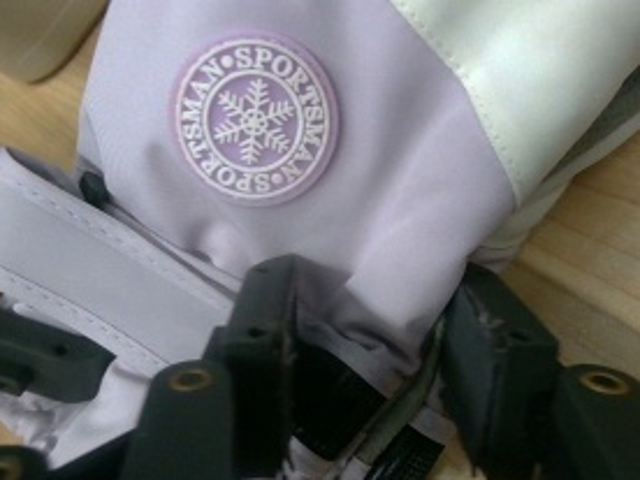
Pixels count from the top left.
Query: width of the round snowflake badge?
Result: 2.9 cm
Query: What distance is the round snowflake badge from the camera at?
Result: 8.7 cm
